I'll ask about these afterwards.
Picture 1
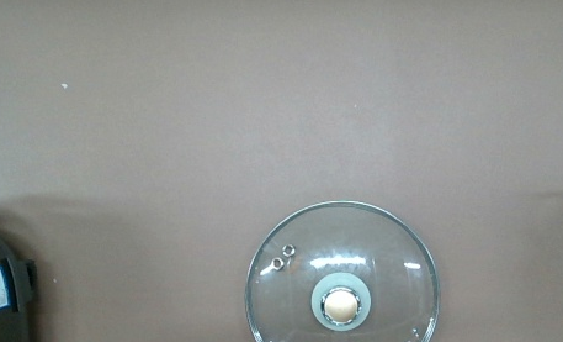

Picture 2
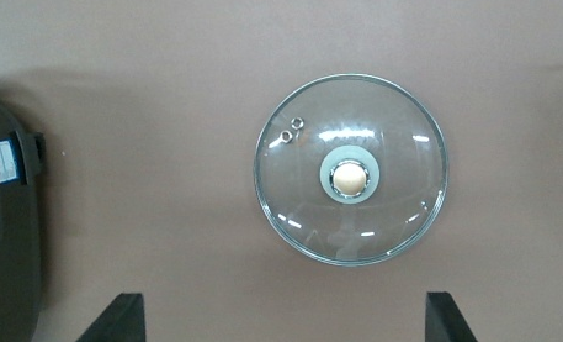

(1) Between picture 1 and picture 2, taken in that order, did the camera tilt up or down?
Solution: down
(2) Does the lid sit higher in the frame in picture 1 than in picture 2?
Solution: no
